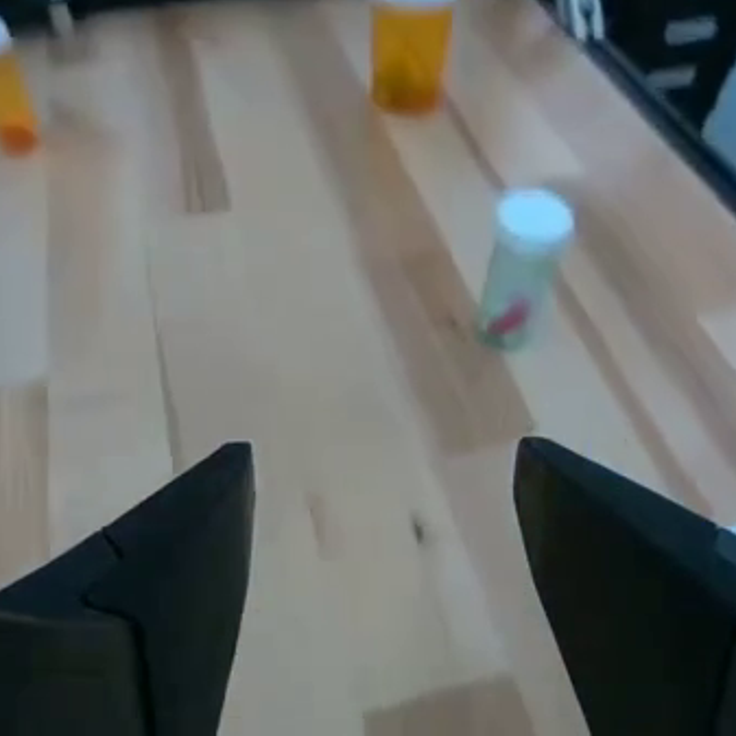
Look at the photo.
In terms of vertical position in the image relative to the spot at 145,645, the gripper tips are further up.
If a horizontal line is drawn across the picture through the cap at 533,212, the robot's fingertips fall below it.
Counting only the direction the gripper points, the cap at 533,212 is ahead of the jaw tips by 15 centimeters.
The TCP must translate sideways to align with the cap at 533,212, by 6 centimeters to the right.
